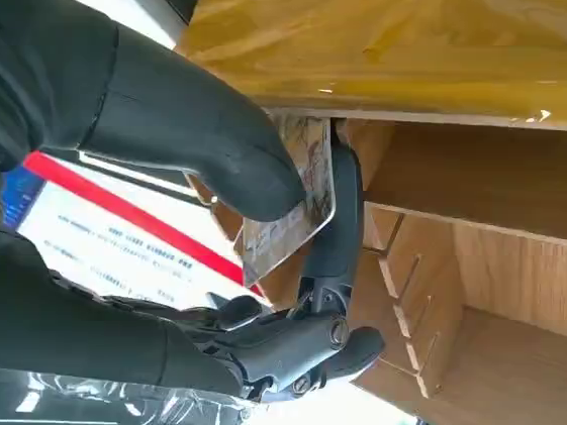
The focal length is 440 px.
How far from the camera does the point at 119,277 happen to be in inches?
139.33

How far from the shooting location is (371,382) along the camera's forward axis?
0.268 metres

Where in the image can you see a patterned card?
[316,175]

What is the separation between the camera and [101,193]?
2.909ft

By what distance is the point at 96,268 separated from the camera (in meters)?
3.625
